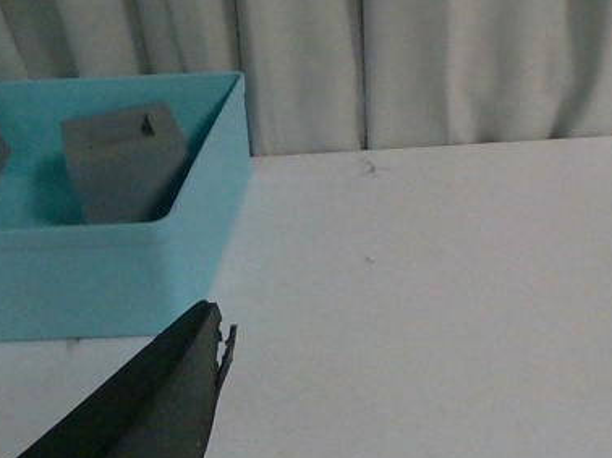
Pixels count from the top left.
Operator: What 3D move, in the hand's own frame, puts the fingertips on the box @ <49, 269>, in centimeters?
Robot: It's 23.6 centimeters to the left, 19.5 centimeters down and 24.3 centimeters forward.
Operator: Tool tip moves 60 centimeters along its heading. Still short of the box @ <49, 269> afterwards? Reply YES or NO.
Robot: NO
